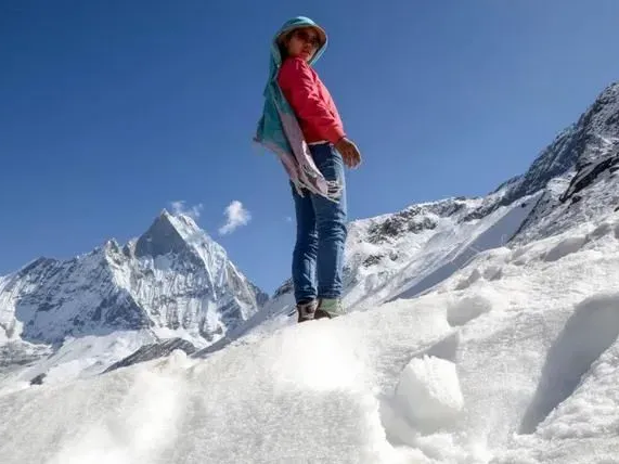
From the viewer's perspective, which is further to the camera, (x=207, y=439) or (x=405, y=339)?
(x=405, y=339)

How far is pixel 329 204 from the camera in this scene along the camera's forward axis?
493 centimetres

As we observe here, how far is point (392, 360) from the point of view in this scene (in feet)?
8.97

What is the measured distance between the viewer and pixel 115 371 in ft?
10.4

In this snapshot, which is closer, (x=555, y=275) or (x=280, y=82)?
(x=555, y=275)

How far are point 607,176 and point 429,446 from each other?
42488 mm

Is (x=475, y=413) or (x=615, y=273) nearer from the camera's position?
(x=475, y=413)

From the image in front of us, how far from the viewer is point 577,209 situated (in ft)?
114

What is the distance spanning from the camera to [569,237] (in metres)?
4.57

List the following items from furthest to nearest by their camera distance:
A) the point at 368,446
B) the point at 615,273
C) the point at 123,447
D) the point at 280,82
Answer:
the point at 280,82 > the point at 615,273 > the point at 123,447 > the point at 368,446

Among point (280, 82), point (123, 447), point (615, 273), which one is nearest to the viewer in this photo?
point (123, 447)

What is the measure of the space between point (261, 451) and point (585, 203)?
122 feet

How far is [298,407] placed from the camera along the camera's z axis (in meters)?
2.43

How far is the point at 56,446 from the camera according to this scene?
2554 mm

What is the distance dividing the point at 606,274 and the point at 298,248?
109 inches

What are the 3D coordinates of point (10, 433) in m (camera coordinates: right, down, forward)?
(-1.48, 1.00, 2.77)

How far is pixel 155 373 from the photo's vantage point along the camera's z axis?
3.11m

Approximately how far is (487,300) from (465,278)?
2.05m

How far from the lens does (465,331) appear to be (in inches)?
106

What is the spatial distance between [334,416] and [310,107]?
312 centimetres

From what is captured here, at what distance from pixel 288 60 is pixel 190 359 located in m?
2.81

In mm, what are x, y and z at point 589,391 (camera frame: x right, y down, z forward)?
(962, 550, 1957)

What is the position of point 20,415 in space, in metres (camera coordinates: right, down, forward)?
(-1.50, 0.95, 2.90)
